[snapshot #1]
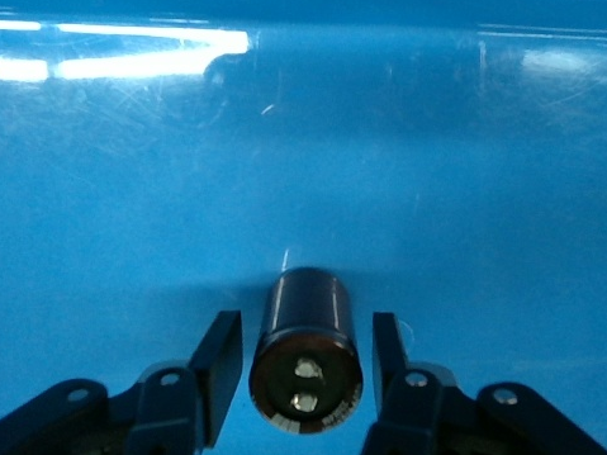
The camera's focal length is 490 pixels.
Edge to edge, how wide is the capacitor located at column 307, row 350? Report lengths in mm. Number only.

27

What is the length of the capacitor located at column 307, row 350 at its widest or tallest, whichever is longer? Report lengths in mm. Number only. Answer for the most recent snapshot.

50

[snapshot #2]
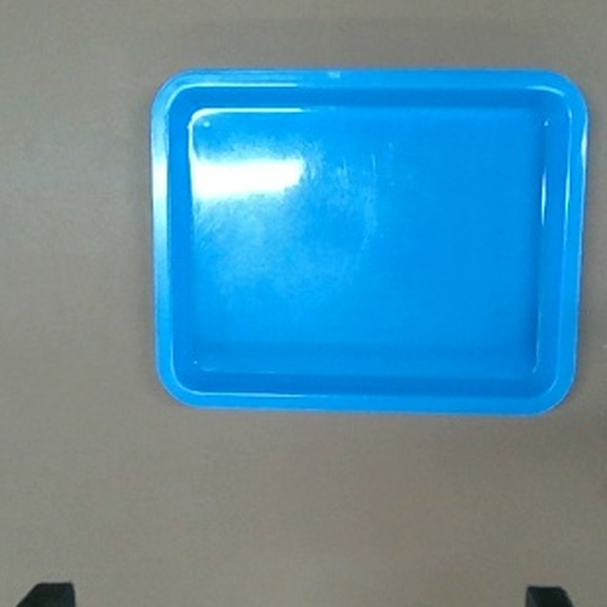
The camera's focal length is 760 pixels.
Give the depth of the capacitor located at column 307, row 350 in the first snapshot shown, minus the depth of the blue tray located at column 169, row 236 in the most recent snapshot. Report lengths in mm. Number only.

-474

